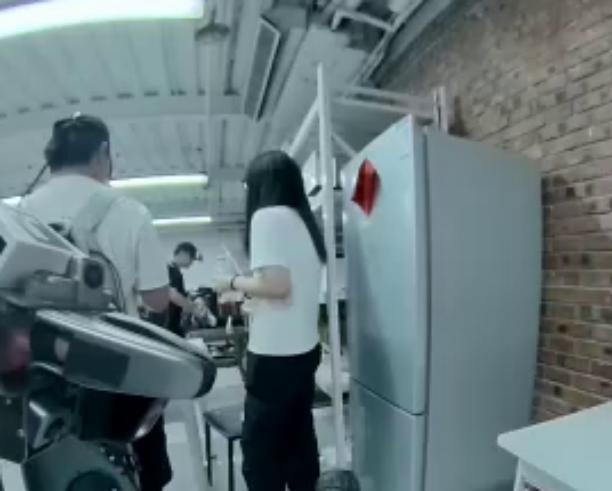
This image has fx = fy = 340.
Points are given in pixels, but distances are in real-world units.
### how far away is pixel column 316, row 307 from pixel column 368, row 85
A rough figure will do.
~1.9 meters.

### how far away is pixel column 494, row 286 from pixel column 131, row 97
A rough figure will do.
~3.3 meters.

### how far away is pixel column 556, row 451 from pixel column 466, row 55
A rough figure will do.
~1.7 meters.

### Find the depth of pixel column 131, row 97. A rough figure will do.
~3.0 meters.

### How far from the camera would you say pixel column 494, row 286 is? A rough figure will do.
~1.0 meters.

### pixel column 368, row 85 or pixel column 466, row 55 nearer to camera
Pixel column 466, row 55.

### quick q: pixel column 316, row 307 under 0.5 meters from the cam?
No.

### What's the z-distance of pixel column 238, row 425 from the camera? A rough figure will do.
~1.4 meters.

